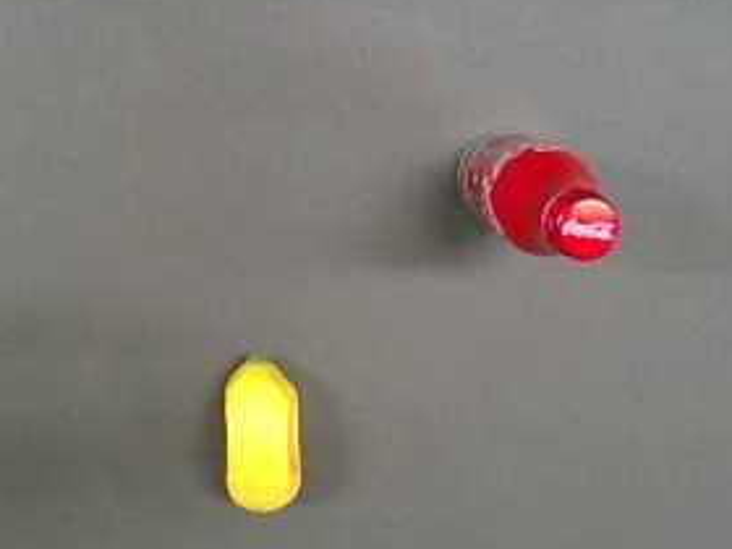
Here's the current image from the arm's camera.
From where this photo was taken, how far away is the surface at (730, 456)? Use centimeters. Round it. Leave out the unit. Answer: 66
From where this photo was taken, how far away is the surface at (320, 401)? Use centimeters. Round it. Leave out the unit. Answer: 63
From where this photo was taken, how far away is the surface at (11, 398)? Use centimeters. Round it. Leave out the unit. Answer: 61
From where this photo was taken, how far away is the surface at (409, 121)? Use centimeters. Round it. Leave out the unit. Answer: 59
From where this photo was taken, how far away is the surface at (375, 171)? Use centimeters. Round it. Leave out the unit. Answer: 60
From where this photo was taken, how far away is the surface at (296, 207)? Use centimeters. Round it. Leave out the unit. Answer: 60
